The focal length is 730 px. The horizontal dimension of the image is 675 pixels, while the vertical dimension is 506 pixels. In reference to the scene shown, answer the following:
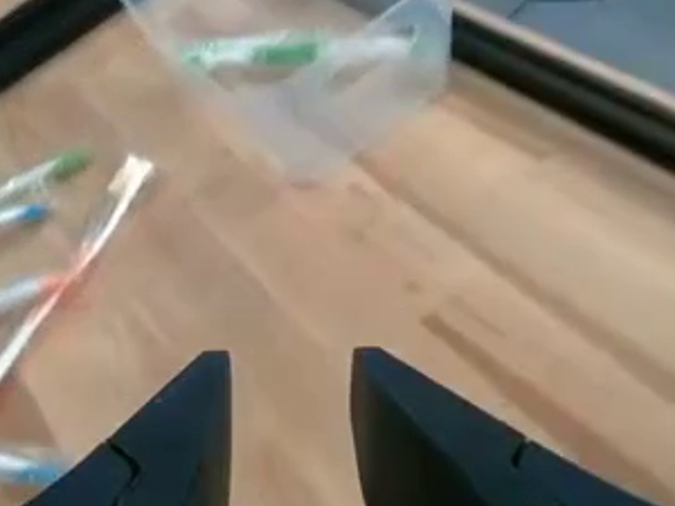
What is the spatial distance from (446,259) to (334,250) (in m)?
0.059

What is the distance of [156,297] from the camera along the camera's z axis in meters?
0.403

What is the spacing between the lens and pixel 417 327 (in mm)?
358

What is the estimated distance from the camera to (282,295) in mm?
386

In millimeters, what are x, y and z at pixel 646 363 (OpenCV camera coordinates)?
(127, 46, 325)

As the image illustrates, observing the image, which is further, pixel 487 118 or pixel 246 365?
pixel 487 118

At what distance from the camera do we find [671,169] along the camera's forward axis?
0.379m

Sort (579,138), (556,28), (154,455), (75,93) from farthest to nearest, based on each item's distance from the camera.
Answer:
(556,28)
(75,93)
(579,138)
(154,455)

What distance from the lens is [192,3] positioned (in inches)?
22.45

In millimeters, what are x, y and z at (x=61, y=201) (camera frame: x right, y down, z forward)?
(-186, -35, 469)

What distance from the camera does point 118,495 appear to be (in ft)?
0.198

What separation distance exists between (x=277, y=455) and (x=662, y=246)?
0.658ft

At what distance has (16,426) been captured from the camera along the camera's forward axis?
1.208 feet

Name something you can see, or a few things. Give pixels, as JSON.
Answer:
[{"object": "clear bin", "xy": [313, 28]}]

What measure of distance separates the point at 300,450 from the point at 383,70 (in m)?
0.210

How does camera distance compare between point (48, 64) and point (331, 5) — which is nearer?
point (331, 5)

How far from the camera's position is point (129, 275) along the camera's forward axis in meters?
0.417

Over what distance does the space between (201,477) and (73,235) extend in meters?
0.412
